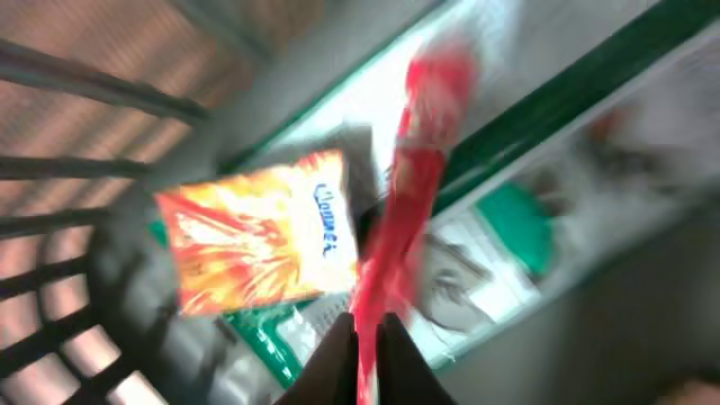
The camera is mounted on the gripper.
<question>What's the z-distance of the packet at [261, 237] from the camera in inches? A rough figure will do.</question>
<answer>5</answer>
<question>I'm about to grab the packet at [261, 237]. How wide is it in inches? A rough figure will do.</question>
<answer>3</answer>
